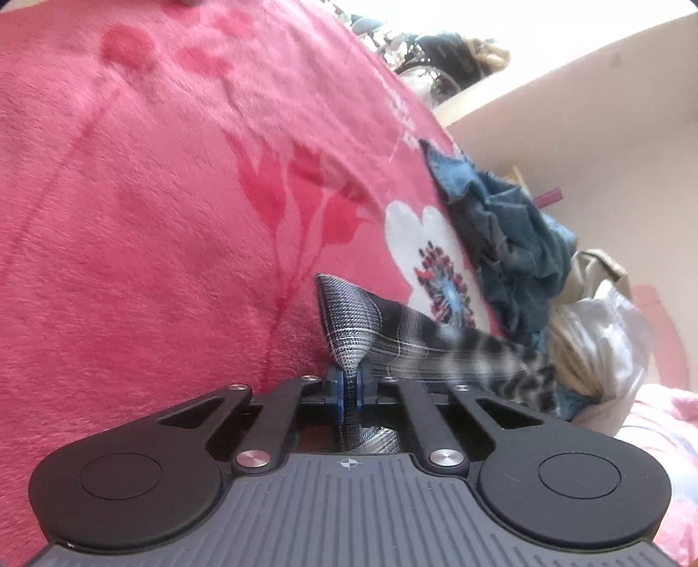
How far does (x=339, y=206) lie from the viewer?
0.805ft

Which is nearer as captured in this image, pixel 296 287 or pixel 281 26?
pixel 296 287

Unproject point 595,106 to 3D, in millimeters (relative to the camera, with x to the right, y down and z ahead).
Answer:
(1254, -923, 1124)

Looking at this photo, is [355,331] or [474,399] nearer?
[474,399]

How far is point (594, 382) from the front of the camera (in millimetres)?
451

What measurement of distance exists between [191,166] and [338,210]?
0.388 ft

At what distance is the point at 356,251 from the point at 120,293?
0.168 metres

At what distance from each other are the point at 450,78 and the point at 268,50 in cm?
176.1

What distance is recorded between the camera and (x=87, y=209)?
0.339ft

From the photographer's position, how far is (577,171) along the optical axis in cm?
138.6

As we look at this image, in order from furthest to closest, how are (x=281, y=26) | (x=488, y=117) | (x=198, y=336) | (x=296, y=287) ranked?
(x=488, y=117)
(x=281, y=26)
(x=296, y=287)
(x=198, y=336)

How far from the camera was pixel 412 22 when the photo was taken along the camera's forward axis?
4.932 ft

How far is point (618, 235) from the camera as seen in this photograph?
4.264ft

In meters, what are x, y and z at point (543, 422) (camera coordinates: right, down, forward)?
(0.049, 0.035, 0.068)

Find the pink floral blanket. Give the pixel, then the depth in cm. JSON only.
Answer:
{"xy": [152, 196], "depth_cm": 13.2}

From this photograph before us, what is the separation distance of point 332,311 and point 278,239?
0.063 m

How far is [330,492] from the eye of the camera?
0.052m

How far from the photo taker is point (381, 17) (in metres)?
1.559
